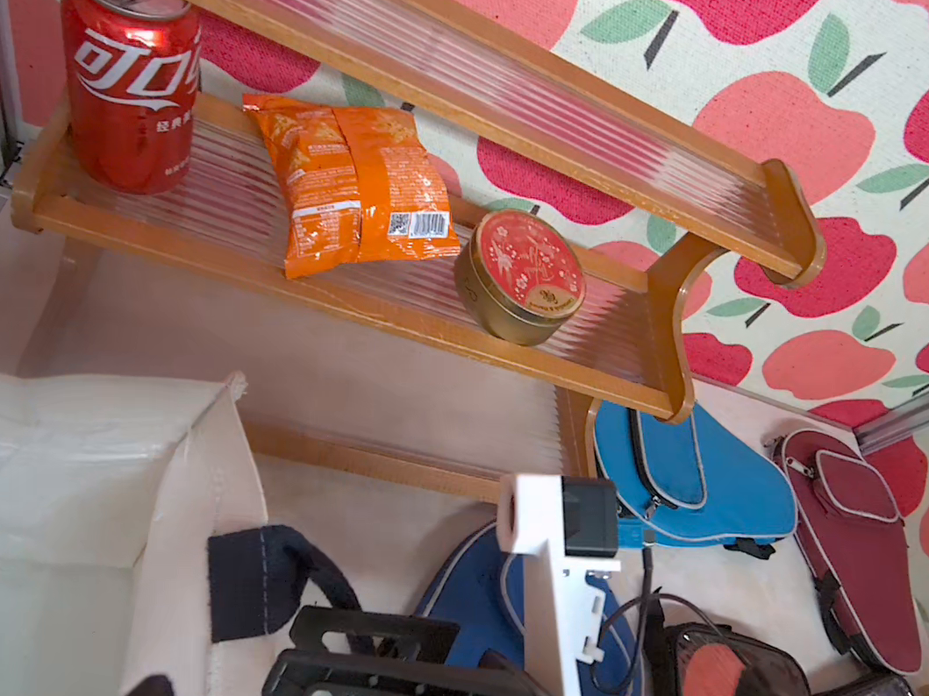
Query: How much is the width of the bag at (700, 487)? [m] Just the number.
Result: 0.159
Query: Find the depth of the bag at (700, 487). [m] Just the number.
Result: 0.628
